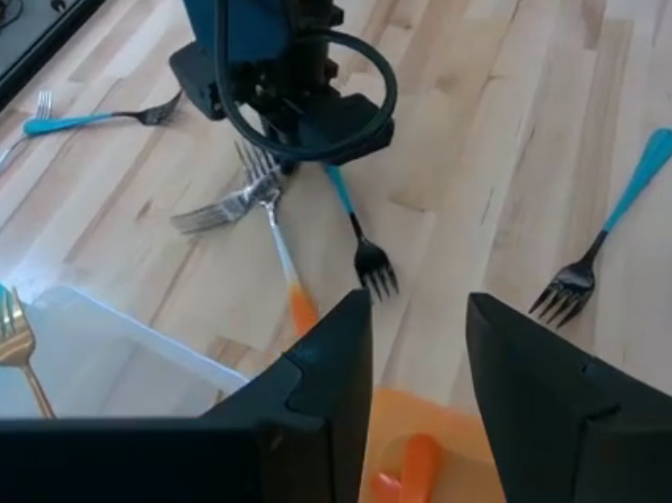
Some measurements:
Question: Measuring distance in pixels from the image's bottom edge, which of the teal handle located at (664, 139) or the orange handle located at (300, 303) is closer?
A) the teal handle B) the orange handle
Answer: B

Question: In which direction, rightward or leftward from the camera, would a sideways sweep of the fork located at (567, 295) bring it into contact with the orange handle located at (300, 303)?
A) rightward B) leftward
Answer: B

Question: If a scanner swept across the photo starting from its left edge, which would it reach first, the teal handle located at (664, 139) or the orange handle located at (300, 303)?
A) the teal handle B) the orange handle
Answer: B

Question: To drag a selection box from the center of the teal handle located at (664, 139) to the center of the orange handle located at (300, 303) in top-origin pixel coordinates, would the y displacement be negative or positive?
A) negative B) positive
Answer: B

Question: Sorting the image centre and the teal handle located at (664, 139) by x descending, which comes first, the object or the centre?
A) the object B) the centre
Answer: A

